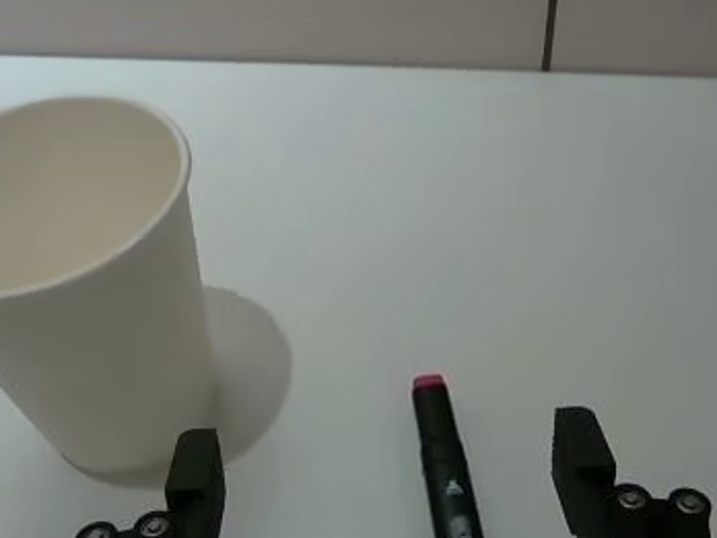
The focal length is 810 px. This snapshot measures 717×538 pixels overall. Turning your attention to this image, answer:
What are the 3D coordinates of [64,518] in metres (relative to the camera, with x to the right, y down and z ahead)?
(-0.116, 0.098, 0.330)

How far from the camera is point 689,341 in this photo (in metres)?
0.37

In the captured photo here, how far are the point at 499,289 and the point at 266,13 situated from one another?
0.709ft

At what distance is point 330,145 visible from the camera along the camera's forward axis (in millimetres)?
456

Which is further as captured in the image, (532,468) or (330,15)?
(330,15)

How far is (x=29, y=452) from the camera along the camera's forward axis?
0.35 meters

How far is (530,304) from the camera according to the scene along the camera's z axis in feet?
1.26

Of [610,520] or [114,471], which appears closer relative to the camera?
[610,520]

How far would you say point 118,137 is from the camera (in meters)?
0.28

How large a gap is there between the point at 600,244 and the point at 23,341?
276 millimetres

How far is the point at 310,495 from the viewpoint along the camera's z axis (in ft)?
1.09

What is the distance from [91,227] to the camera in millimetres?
306

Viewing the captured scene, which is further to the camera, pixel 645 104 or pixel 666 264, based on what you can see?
pixel 645 104

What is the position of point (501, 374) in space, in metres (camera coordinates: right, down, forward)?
(0.063, 0.046, 0.363)

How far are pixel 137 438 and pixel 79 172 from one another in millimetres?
103

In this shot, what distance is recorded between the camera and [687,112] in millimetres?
459

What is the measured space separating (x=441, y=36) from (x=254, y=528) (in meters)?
0.29

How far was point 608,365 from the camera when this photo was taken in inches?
14.22

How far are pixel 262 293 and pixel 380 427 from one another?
9.3 centimetres

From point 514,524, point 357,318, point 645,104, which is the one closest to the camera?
point 514,524

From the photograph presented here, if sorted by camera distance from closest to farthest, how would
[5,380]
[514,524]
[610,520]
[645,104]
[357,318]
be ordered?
[610,520], [5,380], [514,524], [357,318], [645,104]

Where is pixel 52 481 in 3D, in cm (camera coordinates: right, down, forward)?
(-12.6, 8.7, 34.1)

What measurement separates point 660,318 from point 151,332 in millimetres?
232
